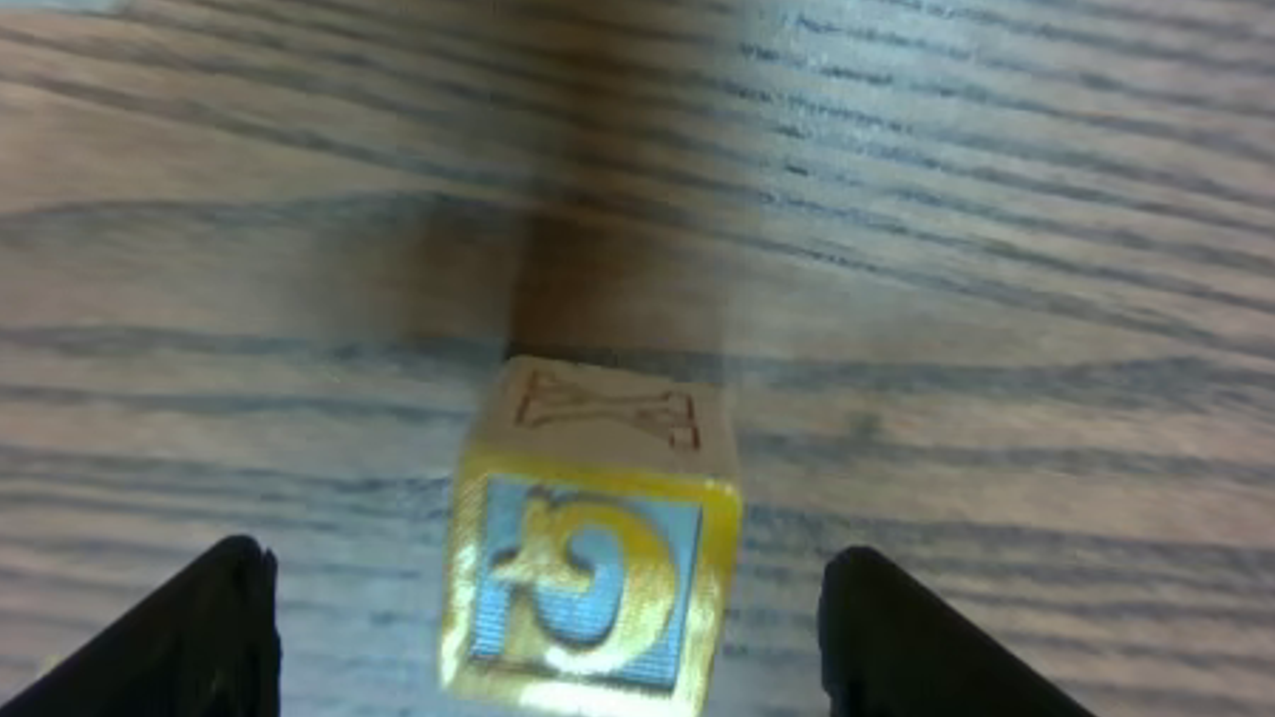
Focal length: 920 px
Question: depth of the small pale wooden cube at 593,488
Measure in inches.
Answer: 4 in

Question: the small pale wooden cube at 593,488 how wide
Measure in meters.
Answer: 0.03 m

